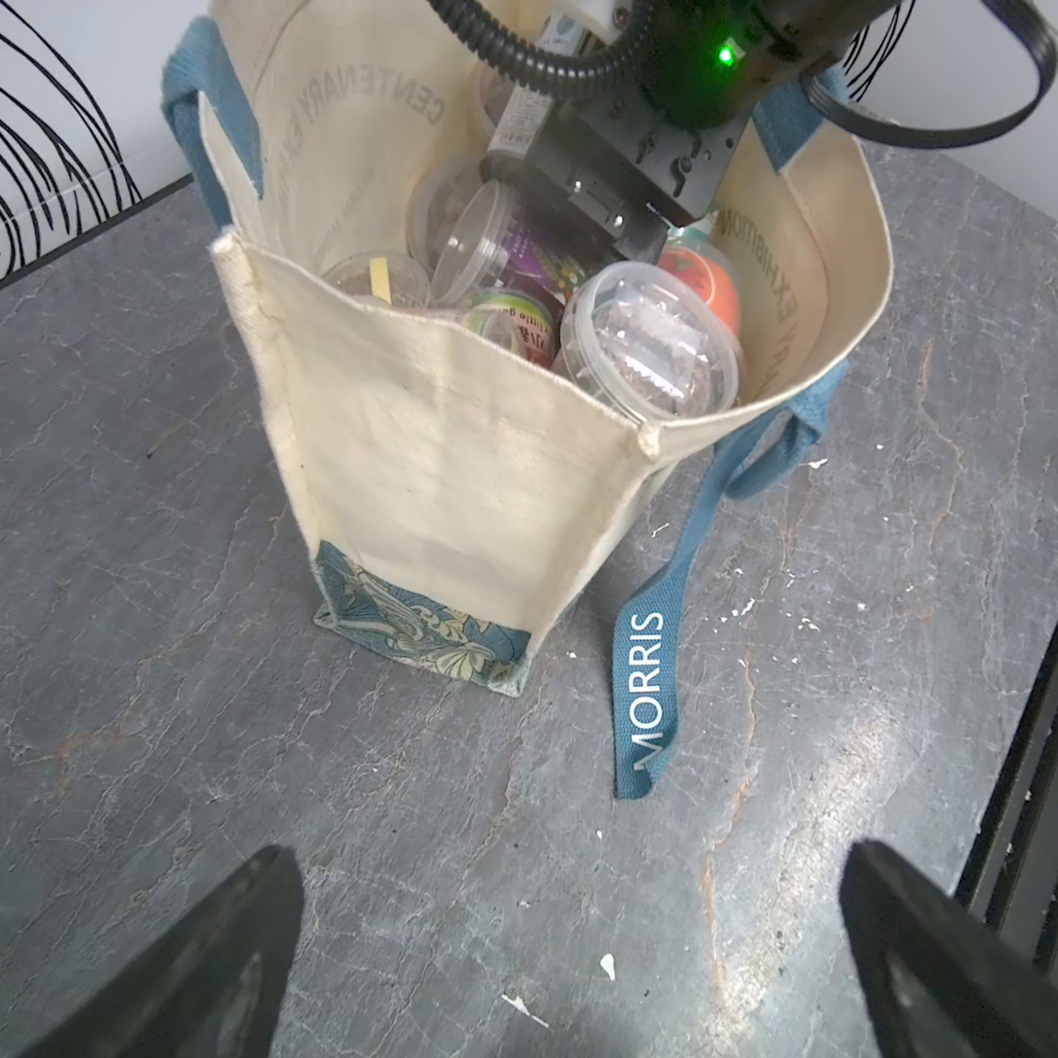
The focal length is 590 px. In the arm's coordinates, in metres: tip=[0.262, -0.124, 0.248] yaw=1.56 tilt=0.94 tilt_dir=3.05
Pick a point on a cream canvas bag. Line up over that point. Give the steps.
Cream canvas bag: at (466, 479)
Going straight down, the gripper lands at: (518, 858)
Gap right in the picture ≈ -0.027 m
Gap up in the picture ≈ 0.104 m
Picture right, in the arm's axes = (cos(yaw), sin(yaw)) = (cos(1.56), sin(1.56)) = (0.011, 1.000)
Picture up, in the arm's axes = (-sin(yaw), cos(yaw)) = (-1.000, 0.011)
Move = gap right * picture right + gap up * picture up = -0.027 * (0.011, 1.000) + 0.104 * (-1.000, 0.011) = (-0.104, -0.026) m
Goal = tip + move = (0.262, -0.124) + (-0.104, -0.026) = (0.158, -0.150) m
Length of the move = sqrt((-0.104)^2 + (-0.026)^2) = 0.107 m
Lined up to begin with (within 0.02 m)? 0.107 >= 0.02, so no
